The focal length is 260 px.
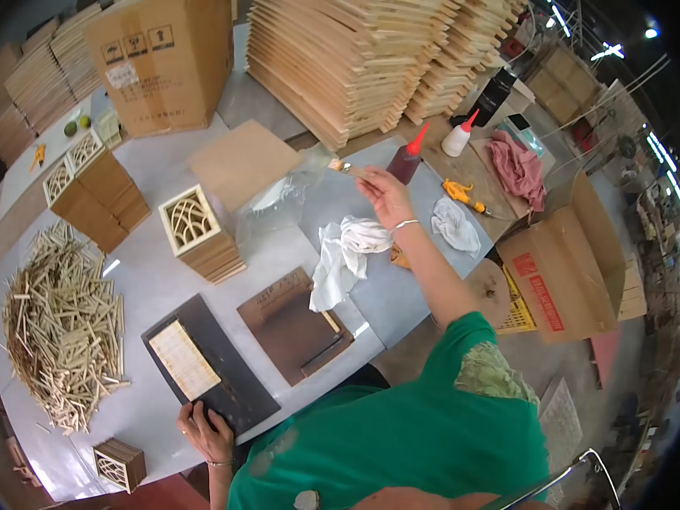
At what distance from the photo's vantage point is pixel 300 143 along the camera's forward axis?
0.636 m

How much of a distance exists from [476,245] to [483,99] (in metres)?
0.585

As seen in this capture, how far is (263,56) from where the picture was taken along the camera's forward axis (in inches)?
20.95

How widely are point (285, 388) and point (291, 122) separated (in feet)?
2.035

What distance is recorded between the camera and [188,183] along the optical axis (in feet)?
1.540

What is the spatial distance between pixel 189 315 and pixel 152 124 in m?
0.492

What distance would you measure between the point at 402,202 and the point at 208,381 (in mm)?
472

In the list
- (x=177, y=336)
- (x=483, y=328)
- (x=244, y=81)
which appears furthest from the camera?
(x=244, y=81)

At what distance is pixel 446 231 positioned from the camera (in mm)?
573

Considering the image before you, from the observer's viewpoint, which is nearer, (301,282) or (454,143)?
(301,282)

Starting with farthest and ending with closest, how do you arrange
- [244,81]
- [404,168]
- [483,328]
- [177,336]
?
[244,81], [404,168], [177,336], [483,328]

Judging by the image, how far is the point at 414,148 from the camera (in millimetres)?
506

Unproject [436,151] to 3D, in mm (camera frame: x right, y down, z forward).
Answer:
(299, -313, 711)

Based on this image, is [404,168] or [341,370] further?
[404,168]

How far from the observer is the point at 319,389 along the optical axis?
423mm

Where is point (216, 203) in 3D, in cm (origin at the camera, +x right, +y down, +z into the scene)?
(-22.7, -9.6, 43.7)

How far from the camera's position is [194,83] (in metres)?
0.410

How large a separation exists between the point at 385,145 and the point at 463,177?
264mm

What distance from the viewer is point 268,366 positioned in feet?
1.377

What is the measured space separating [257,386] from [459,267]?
497mm

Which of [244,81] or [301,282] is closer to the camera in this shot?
[301,282]

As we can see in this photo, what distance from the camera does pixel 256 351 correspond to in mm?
423

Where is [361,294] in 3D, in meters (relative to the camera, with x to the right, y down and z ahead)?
(0.042, 0.078, 0.506)
